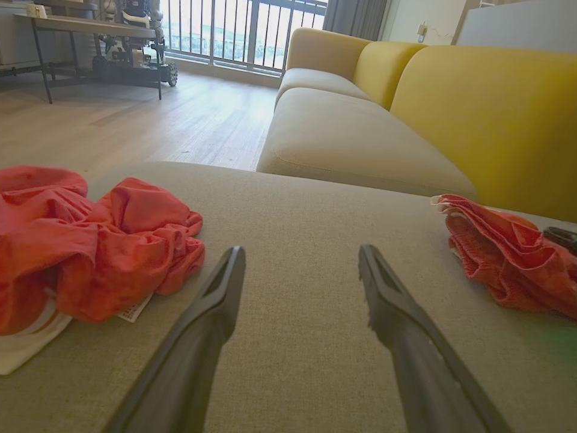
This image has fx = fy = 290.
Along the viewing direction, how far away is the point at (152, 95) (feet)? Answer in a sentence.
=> In this image, the depth of the point at (152, 95) is roughly 7.9 ft.
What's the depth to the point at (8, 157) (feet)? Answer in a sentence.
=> In this image, the depth of the point at (8, 157) is roughly 4.0 ft.
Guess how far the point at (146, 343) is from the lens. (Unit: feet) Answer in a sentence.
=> The distance from the camera to the point at (146, 343) is 0.7 ft.
